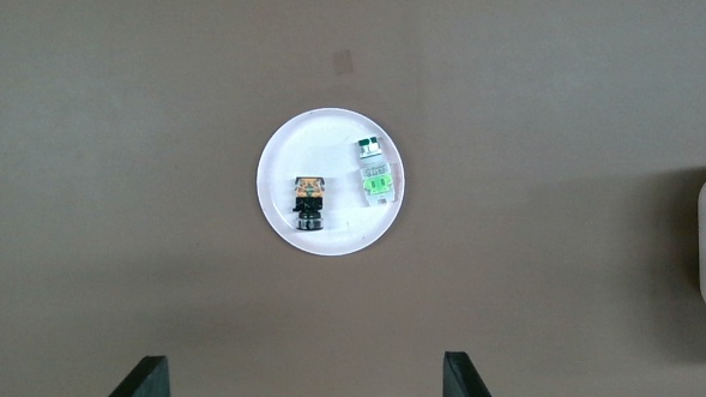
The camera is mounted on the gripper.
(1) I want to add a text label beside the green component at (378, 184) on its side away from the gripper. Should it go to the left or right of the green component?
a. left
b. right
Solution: b
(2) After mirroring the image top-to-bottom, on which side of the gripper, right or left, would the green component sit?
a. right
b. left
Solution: a
